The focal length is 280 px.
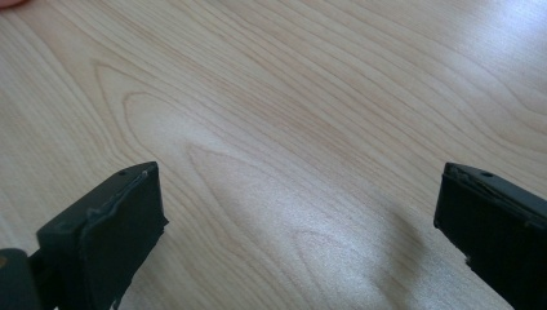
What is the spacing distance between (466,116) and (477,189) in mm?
76

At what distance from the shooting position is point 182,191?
0.363 feet

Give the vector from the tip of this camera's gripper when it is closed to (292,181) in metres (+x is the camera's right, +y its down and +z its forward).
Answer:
(-0.001, 0.004, 0.001)

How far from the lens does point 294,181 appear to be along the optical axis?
0.113 metres

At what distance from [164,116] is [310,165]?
0.069 metres

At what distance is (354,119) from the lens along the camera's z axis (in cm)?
12.8

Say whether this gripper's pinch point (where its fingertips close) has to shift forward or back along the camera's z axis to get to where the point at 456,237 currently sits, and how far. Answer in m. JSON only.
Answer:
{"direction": "back", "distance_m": 0.034}

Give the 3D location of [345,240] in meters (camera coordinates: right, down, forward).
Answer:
(0.027, 0.032, 0.103)

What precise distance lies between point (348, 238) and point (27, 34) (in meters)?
0.193

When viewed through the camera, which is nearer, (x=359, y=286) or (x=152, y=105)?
(x=359, y=286)

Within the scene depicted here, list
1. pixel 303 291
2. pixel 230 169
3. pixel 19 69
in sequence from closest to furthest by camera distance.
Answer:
pixel 303 291 → pixel 230 169 → pixel 19 69

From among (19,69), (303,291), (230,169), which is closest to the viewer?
(303,291)

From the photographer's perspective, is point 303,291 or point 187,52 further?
point 187,52

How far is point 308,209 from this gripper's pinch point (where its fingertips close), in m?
0.016

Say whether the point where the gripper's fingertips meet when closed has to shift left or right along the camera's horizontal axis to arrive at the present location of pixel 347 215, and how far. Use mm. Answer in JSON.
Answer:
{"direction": "right", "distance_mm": 20}

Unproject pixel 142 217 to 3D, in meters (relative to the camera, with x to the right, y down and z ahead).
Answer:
(-0.034, 0.016, 0.073)

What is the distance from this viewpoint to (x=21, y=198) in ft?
0.356

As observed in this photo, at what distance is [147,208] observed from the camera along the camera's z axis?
0.075 m

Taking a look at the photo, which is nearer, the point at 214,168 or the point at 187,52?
the point at 214,168

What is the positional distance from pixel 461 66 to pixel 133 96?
0.166 meters

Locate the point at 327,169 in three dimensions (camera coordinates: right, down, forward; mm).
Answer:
(22, 6, 116)

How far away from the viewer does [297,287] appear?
0.096m

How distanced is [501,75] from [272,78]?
0.117 metres

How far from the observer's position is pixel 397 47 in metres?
0.151

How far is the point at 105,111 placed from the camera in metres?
0.128

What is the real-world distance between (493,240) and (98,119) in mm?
149

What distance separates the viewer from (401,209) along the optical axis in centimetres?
10.9
